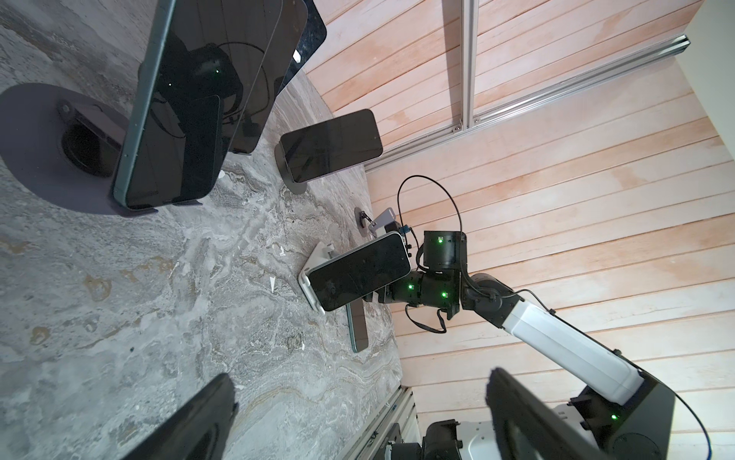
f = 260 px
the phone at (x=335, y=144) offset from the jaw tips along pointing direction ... 34.4 centimeters.
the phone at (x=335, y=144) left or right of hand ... Left.
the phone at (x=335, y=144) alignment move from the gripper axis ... Left: 3.2 centimeters, up: 3.1 centimeters.
